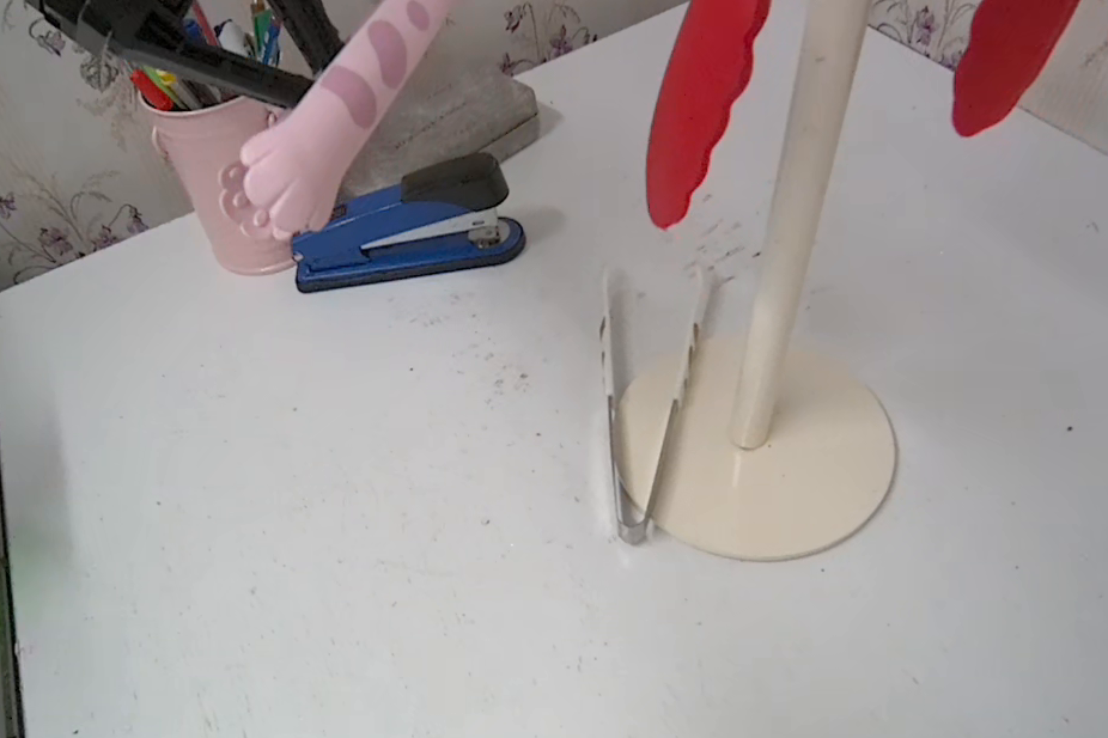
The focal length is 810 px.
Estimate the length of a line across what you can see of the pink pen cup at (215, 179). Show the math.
Physical size ≈ 10.7 cm
Endpoints: (210, 108), (223, 265)
Size in pixels = √((223 − 210)² + (265 − 108)²) = 158 px
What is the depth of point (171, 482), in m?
0.466
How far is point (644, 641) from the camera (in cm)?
36.8
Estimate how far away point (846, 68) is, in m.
0.270
